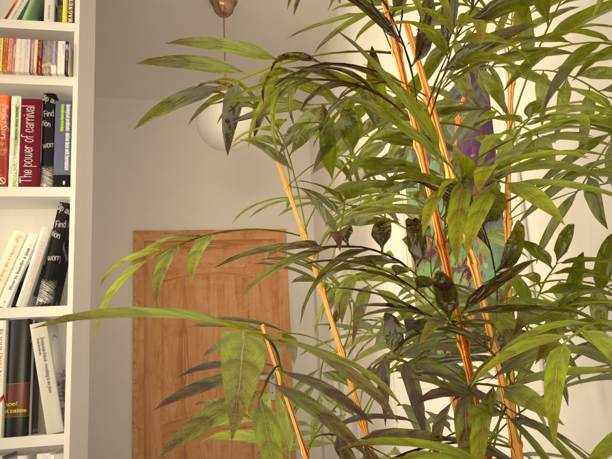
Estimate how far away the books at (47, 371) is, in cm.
181.6
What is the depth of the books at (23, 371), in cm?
179.3
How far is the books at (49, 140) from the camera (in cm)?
193.7
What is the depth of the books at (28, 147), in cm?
192.4
